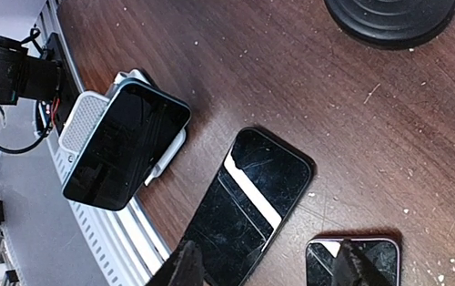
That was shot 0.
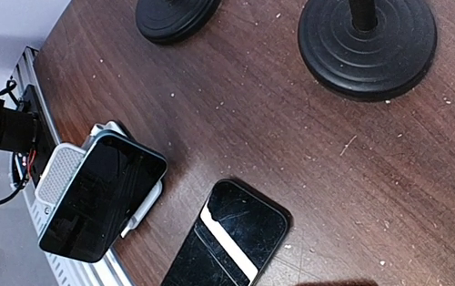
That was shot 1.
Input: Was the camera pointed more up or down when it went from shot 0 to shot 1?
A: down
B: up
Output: B
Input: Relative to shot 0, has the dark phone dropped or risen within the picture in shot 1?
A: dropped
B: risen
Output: A
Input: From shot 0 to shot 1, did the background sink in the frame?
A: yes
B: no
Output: A
